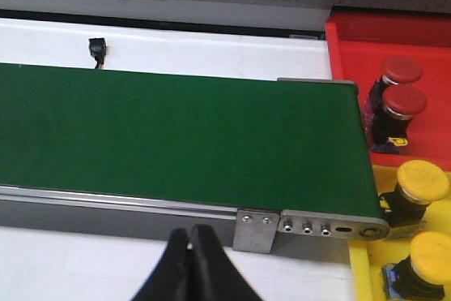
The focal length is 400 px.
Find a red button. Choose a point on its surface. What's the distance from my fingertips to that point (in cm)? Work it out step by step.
Where the fingertips would meet: pixel (199, 259), depth ≈ 11.7 cm
Red button: pixel (401, 69), depth ≈ 38.8 cm
Ahead = object depth − fingertip depth = 38.8 − 11.7 = 27.1 cm
Right of the fingertips ≈ 20.1 cm
Down from the fingertips ≈ -10.9 cm
Total distance = √(ahead² + right² + down²) = √(27.1² + 20.1² + (-10.9)²) = 35.5 cm
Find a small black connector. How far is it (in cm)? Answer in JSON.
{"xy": [97, 45], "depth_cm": 52.3}
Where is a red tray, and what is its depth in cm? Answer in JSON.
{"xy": [362, 39], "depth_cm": 53.3}
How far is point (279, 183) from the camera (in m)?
0.319
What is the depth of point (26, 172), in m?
0.329
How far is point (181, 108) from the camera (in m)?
0.373
